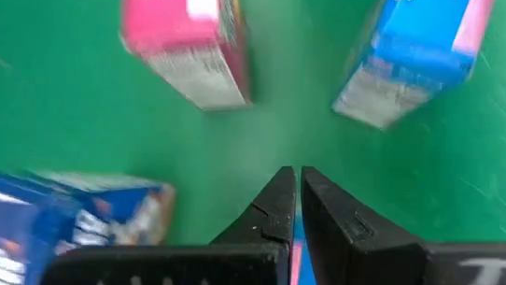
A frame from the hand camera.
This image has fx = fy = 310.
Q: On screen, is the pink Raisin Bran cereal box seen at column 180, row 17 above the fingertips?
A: Yes
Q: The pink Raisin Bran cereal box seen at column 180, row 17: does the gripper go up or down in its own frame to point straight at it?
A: Up
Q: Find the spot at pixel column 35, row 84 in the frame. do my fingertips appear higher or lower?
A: Lower
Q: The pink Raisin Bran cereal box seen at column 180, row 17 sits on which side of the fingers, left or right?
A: Left
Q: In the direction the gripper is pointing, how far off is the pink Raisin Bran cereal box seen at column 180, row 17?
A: 1.6 in
